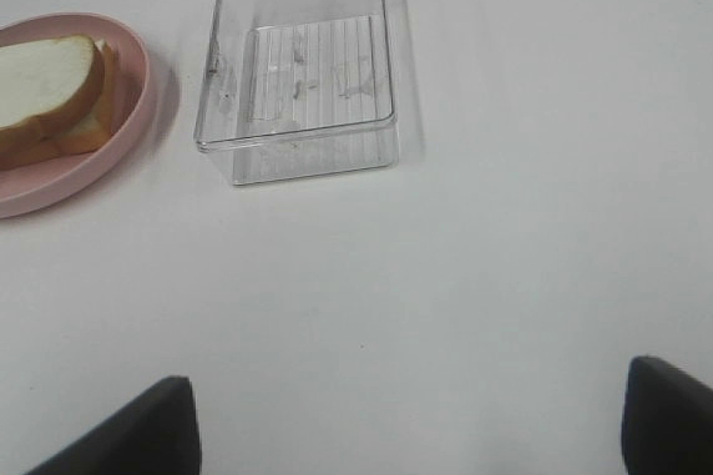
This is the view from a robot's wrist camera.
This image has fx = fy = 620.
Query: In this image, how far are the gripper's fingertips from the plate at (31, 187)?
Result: 44.0 cm
